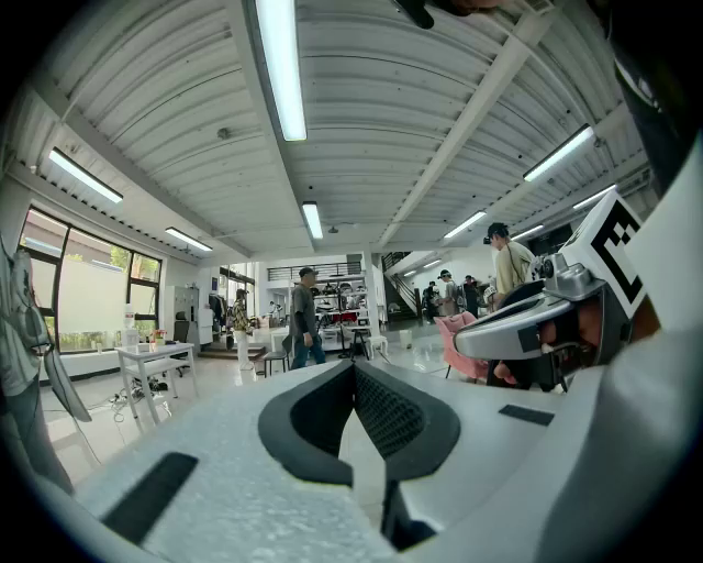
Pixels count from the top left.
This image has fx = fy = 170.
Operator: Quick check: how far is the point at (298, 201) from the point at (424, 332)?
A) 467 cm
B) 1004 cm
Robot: A
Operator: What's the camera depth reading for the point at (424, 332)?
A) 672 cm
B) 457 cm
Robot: B
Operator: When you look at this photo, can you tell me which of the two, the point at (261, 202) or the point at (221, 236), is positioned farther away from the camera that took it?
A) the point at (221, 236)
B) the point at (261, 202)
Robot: A
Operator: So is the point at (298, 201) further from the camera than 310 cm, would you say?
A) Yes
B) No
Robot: B
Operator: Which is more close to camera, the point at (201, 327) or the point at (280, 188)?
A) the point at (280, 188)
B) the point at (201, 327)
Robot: A
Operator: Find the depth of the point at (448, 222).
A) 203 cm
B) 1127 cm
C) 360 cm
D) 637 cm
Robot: C
